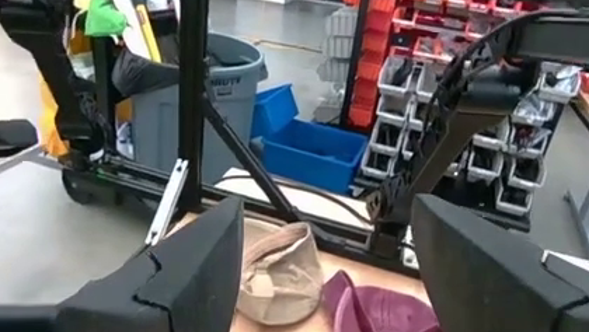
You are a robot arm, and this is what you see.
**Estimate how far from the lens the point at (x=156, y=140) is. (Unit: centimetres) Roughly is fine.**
approximately 176 centimetres

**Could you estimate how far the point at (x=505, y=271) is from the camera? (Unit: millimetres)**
approximately 70 millimetres

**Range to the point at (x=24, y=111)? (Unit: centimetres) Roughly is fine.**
approximately 284 centimetres

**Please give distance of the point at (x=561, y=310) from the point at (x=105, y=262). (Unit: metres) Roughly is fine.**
approximately 1.99 metres

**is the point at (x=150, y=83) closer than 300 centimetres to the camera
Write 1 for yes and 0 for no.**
1

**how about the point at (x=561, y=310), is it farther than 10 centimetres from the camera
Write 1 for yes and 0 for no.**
0

